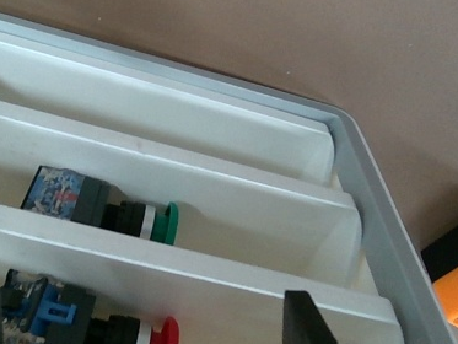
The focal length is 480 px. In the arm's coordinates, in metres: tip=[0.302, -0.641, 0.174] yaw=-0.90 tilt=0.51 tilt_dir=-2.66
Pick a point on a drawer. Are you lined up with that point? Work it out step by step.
Drawer: at (146, 192)
Spot straight below the gripper: (153, 258)
Error right in the image ≈ -0.013 m
Error up in the image ≈ -0.023 m (as if seen from straight overhead; perspective puts the point's pixel above the landing spot)
Image right, in the arm's axes = (cos(yaw), sin(yaw)) = (cos(-0.90), sin(-0.90)) = (0.622, -0.783)
Image up, in the arm's axes = (-sin(yaw), cos(yaw)) = (0.783, 0.622)
Move = error right * image right + error up * image up = -0.013 * (0.622, -0.783) + (-0.023) * (0.783, 0.622) = (-0.026, -0.004) m
Goal = tip + move = (0.302, -0.641) + (-0.026, -0.004) = (0.276, -0.645) m
Length of the move = sqrt((-0.026)^2 + (-0.004)^2) = 0.026 m
Lined up (within 0.02 m)? 0.026 >= 0.02, so no
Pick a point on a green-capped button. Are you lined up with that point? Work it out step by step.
Green-capped button: at (108, 205)
Spot straight below the gripper: (153, 258)
Error right in the image ≈ -0.031 m
Error up in the image ≈ -0.024 m (as if seen from straight overhead; perspective puts the point's pixel above the landing spot)
Image right, in the arm's axes = (cos(yaw), sin(yaw)) = (cos(-0.90), sin(-0.90)) = (0.622, -0.783)
Image up, in the arm's axes = (-sin(yaw), cos(yaw)) = (0.783, 0.622)
Move = error right * image right + error up * image up = -0.031 * (0.622, -0.783) + (-0.024) * (0.783, 0.622) = (-0.038, 0.009) m
Goal = tip + move = (0.302, -0.641) + (-0.038, 0.009) = (0.264, -0.632) m
Length of the move = sqrt((-0.038)^2 + 0.009^2) = 0.039 m
Lined up (within 0.02 m)? 0.039 >= 0.02, so no
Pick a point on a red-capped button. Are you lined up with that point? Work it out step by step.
Red-capped button: at (97, 343)
Spot straight below the gripper: (153, 258)
Error right in the image ≈ -0.023 m
Error up in the image ≈ -0.038 m
Image right, in the arm's axes = (cos(yaw), sin(yaw)) = (cos(-0.90), sin(-0.90)) = (0.622, -0.783)
Image up, in the arm's axes = (-sin(yaw), cos(yaw)) = (0.783, 0.622)
Move = error right * image right + error up * image up = -0.023 * (0.622, -0.783) + (-0.038) * (0.783, 0.622) = (-0.044, -0.006) m
Goal = tip + move = (0.302, -0.641) + (-0.044, -0.006) = (0.258, -0.647) m
Length of the move = sqrt((-0.044)^2 + (-0.006)^2) = 0.044 m
Lined up (within 0.02 m)? 0.044 >= 0.02, so no
